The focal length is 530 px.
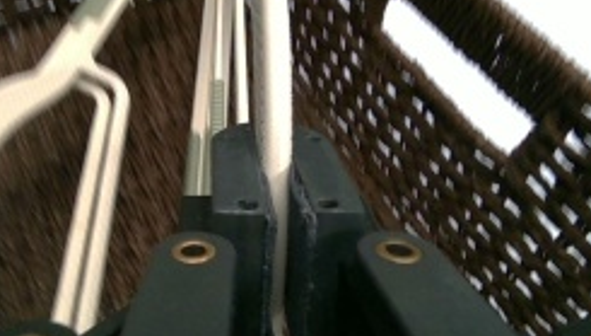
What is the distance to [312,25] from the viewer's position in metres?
0.283

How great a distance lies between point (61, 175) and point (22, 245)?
0.129 feet

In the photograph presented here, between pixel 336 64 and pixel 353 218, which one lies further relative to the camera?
pixel 336 64

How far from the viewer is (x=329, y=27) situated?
0.272 meters

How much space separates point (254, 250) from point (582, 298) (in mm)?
173

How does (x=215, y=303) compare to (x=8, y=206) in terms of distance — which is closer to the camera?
(x=215, y=303)

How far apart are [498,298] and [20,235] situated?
21.5 centimetres

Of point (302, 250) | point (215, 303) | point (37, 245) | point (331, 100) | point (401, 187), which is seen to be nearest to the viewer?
point (215, 303)

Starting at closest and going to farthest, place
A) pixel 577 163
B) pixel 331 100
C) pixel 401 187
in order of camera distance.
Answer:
pixel 577 163 < pixel 401 187 < pixel 331 100

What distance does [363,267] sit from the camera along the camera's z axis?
7.4 cm

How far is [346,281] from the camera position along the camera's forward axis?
3.26 inches

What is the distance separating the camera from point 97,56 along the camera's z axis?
0.285 m

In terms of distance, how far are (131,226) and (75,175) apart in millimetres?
40

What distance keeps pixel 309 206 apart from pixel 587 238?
153 millimetres

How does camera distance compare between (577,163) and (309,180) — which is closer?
(309,180)

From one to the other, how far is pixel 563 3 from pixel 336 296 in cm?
40.1

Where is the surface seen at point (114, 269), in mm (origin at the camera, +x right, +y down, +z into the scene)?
(-82, 46, 231)

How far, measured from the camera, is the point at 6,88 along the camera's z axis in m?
0.190

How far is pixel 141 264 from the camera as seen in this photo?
0.770 feet

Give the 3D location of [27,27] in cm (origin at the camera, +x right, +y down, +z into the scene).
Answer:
(-15.6, -8.2, 28.3)

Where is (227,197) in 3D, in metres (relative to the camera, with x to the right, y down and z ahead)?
(-0.011, 0.005, 0.083)

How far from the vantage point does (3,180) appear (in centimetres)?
23.8

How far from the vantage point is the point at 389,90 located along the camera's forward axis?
0.836ft
